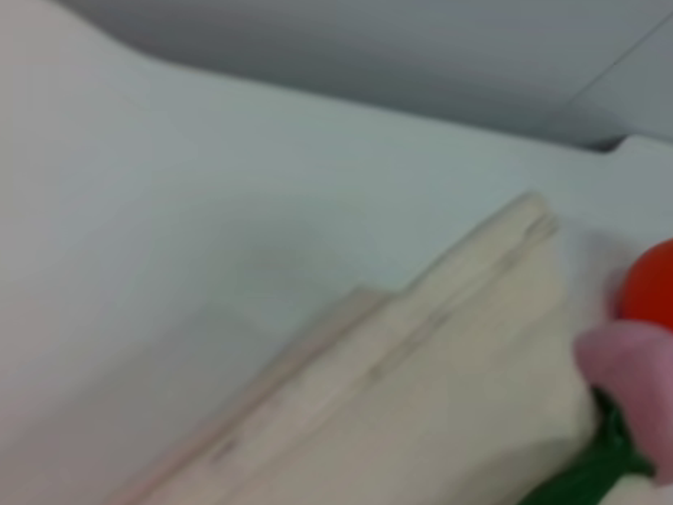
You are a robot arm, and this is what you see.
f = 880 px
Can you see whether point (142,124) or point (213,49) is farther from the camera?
Point (213,49)
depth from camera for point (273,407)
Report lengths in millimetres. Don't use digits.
Two hundred five millimetres
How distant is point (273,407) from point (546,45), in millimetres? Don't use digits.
Three hundred thirty-two millimetres
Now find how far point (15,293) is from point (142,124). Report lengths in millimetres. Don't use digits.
Ninety-three millimetres
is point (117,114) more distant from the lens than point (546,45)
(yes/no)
No
